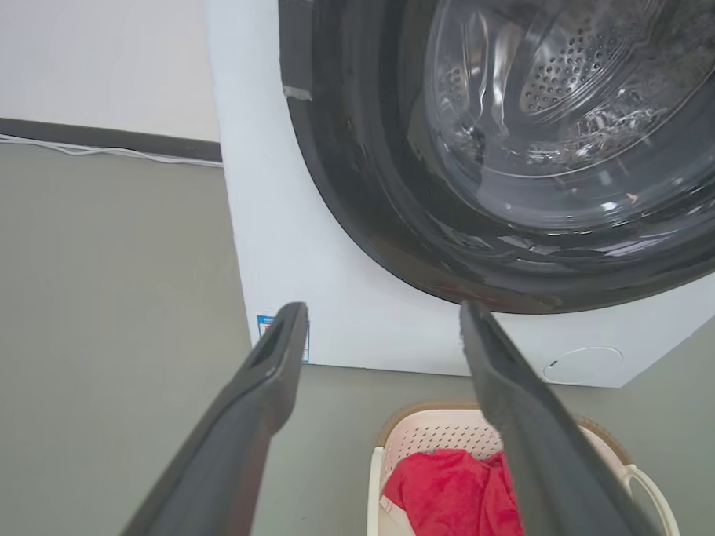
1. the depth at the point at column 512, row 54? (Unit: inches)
Roughly 12.0 in.
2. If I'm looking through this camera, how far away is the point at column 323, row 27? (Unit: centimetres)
The point at column 323, row 27 sits about 24.8 cm away.
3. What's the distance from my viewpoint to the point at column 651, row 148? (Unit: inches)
13.5 in or so.
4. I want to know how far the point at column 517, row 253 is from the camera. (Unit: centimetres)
I'd say 38.5 cm.
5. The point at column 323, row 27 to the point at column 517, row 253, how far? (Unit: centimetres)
About 26.7 cm.
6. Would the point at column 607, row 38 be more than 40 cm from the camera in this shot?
no
